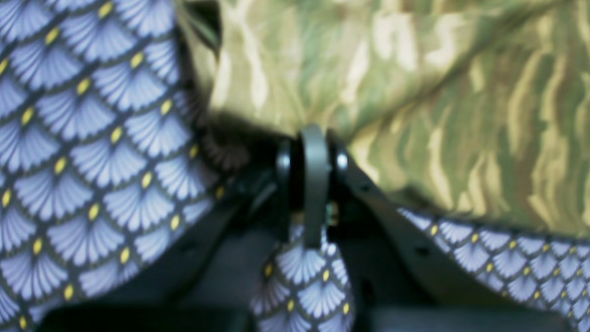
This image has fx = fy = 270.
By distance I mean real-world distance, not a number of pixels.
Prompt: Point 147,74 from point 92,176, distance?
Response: 6.0cm

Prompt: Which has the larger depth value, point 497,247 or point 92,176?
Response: Point 497,247

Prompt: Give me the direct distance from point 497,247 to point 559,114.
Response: 12.6cm

